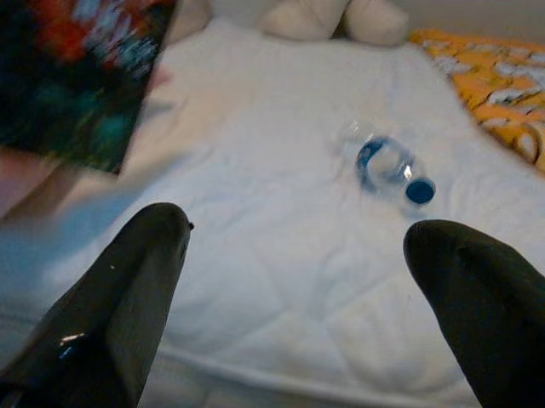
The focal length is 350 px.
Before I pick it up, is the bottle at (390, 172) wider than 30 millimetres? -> yep
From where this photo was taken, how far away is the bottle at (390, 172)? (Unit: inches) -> approximately 17.0 inches
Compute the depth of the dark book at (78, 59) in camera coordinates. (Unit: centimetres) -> approximately 29.2 centimetres
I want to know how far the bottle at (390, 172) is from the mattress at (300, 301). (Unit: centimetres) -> approximately 20.7 centimetres
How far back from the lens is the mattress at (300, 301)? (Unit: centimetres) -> approximately 33.0 centimetres
